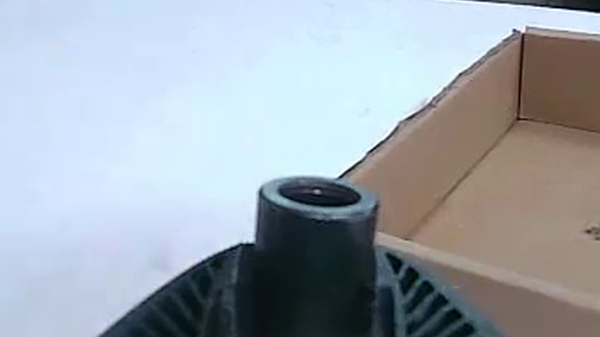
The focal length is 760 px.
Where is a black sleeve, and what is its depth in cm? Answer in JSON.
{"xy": [312, 295], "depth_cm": 11.9}
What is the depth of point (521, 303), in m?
0.189
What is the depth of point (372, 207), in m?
0.123
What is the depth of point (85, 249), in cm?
29.7
